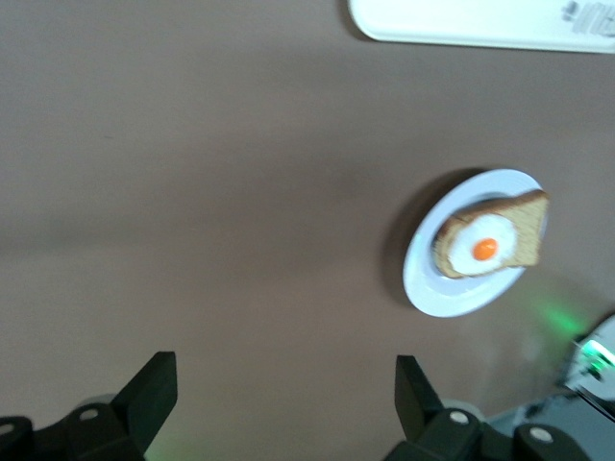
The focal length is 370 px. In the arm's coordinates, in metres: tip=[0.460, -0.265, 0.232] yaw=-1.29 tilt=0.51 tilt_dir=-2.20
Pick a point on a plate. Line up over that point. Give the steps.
Plate: pixel (438, 295)
Spot straight below the gripper: (219, 192)
Gap right in the image ~ 0.270 m
Gap up in the image ~ -0.184 m
Image right, in the arm's axes = (cos(yaw), sin(yaw)) = (cos(-1.29), sin(-1.29)) = (0.277, -0.961)
Image up, in the arm's axes = (-sin(yaw), cos(yaw)) = (0.961, 0.277)
Move = gap right * image right + gap up * image up = 0.270 * (0.277, -0.961) + (-0.184) * (0.961, 0.277) = (-0.102, -0.310) m
Goal = tip + move = (0.460, -0.265) + (-0.102, -0.310) = (0.358, -0.575) m
Length of the move = sqrt((-0.102)**2 + (-0.310)**2) = 0.326 m
Lined up before the move (within 0.02 m)? 0.326 >= 0.02, so no
